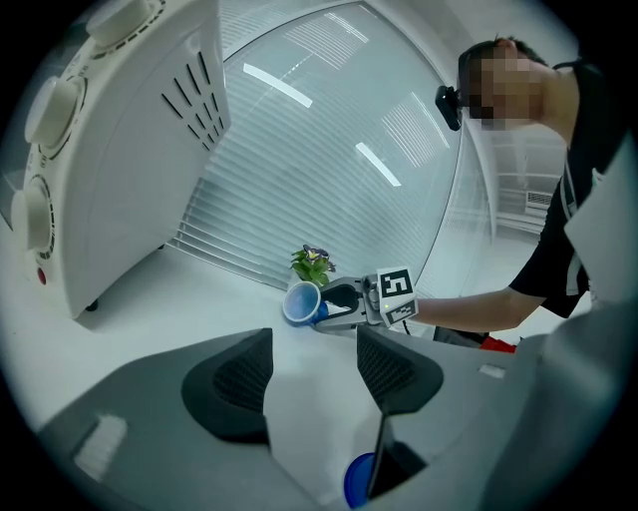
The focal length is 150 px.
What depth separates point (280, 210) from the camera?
1.226 feet

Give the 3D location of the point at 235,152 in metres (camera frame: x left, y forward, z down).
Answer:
(0.203, 0.291, -0.246)

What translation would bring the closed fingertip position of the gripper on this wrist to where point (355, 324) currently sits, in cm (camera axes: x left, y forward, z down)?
(-5.6, 14.9, 7.6)

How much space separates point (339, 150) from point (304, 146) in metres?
0.108

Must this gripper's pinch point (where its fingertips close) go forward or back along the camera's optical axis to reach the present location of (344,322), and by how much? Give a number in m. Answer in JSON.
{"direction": "forward", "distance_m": 0.148}

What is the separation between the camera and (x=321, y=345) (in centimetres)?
25.2

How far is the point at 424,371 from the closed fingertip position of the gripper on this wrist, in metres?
0.078

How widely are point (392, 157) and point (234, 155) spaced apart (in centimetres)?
51.5

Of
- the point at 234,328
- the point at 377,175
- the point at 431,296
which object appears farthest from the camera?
the point at 431,296

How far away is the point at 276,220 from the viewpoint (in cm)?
37.5

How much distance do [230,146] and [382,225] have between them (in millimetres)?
524

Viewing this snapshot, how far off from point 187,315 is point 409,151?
2.653ft

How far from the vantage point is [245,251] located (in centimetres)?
36.1

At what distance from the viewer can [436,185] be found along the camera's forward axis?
1.972 ft

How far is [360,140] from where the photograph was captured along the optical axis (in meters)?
0.406

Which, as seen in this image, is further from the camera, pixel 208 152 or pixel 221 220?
pixel 221 220

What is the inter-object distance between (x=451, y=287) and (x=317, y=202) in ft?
4.315

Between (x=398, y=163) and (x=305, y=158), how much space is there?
367 mm

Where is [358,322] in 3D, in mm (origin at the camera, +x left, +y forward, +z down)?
(-69, 255, 124)

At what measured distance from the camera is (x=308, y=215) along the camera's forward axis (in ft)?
1.333

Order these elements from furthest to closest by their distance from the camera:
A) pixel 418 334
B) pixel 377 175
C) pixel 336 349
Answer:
pixel 418 334, pixel 377 175, pixel 336 349

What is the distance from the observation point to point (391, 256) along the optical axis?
22.79 inches

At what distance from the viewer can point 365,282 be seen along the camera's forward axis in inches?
11.38

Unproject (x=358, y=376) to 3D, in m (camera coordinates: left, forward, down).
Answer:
(-0.063, 0.205, 0.203)

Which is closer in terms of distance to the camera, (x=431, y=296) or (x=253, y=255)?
(x=253, y=255)

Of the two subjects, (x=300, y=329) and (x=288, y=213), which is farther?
(x=288, y=213)

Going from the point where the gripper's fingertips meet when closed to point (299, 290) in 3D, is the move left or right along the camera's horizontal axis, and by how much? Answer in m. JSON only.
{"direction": "left", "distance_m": 0.047}
